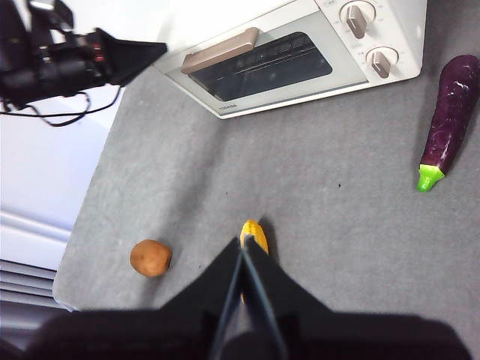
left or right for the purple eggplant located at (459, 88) Right
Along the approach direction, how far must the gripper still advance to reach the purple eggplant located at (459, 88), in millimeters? ~276 mm
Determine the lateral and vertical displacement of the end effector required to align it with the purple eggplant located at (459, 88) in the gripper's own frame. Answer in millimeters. Right 240 mm and up 30 mm
